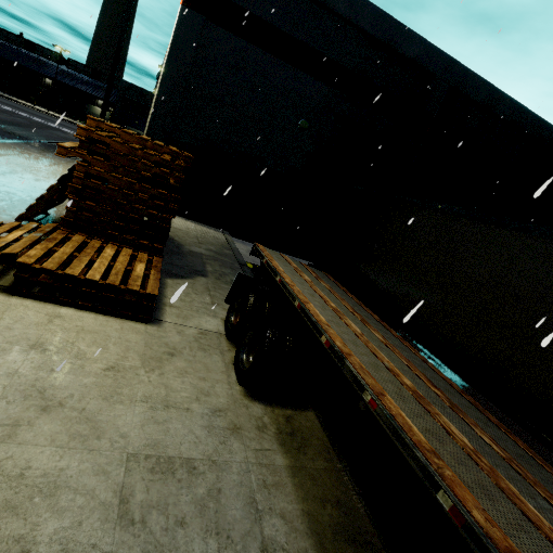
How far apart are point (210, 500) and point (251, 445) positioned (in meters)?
0.89

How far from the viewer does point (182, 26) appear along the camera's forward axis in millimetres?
12717

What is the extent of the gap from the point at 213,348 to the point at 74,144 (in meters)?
5.02

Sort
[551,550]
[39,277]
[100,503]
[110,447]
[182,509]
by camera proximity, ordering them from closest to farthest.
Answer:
[551,550] < [100,503] < [182,509] < [110,447] < [39,277]

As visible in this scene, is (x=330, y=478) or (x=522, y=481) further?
(x=330, y=478)

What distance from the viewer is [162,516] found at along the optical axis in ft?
9.51

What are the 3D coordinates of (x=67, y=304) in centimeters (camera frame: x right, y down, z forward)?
(-315, 42, 522)

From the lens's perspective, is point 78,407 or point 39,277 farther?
point 39,277

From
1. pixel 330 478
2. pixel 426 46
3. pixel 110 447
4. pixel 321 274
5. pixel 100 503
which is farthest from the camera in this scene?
pixel 426 46

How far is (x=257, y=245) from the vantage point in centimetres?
762

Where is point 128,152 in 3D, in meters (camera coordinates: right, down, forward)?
(-2.80, -2.35, 6.50)

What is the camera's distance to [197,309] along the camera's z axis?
687cm

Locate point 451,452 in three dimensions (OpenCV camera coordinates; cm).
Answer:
(139, 140, 279)

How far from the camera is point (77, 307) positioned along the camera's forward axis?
17.3 feet

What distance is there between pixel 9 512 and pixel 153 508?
102 centimetres

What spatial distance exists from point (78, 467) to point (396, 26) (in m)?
18.2

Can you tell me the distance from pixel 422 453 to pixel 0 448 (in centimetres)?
339

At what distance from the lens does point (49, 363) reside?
158 inches

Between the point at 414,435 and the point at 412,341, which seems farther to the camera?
the point at 412,341

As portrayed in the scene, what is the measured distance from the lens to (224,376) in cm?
511

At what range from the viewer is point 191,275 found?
8.54 metres

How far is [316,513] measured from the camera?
11.5ft

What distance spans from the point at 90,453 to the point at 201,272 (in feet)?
20.1
